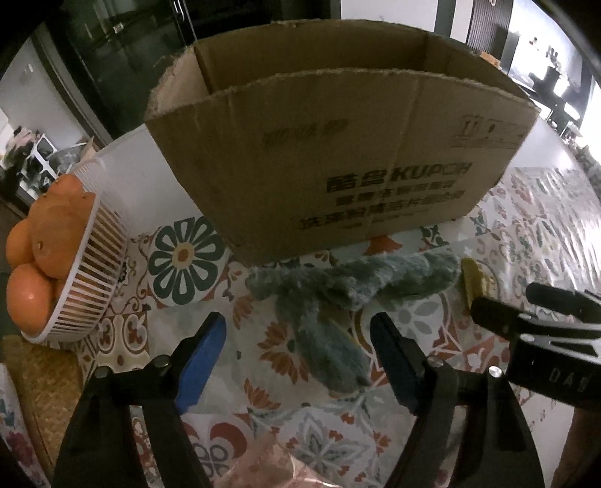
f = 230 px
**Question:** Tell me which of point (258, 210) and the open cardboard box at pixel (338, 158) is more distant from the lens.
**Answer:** Comparing how far point (258, 210) and the open cardboard box at pixel (338, 158) are from the camera, the farther is point (258, 210).

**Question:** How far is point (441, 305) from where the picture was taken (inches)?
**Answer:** Point (441, 305) is at a depth of 6.8 in.

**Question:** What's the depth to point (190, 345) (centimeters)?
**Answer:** Point (190, 345) is at a depth of 8.4 cm.

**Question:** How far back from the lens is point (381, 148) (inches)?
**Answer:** The z-distance from the camera to point (381, 148) is 3.8 in.

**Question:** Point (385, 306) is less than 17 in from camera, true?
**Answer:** Yes

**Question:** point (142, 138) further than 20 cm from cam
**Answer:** Yes

